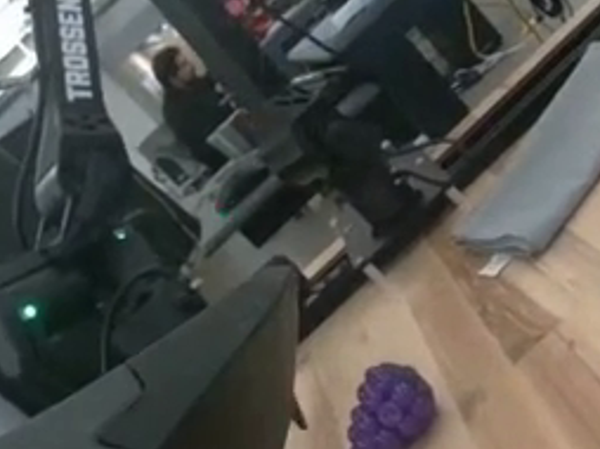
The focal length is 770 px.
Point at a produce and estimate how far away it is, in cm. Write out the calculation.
Pixel: (393, 417)
Endpoints: (350, 414), (435, 414)
Apparent size = 435 - 350 = 85 px
True size ~ 5.4 cm
Depth = focal length * true size / apparent size = 770 * 5.4 / 85 = 48.9 cm
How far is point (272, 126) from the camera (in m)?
0.698
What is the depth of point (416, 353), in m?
0.568
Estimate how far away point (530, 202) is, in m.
0.587
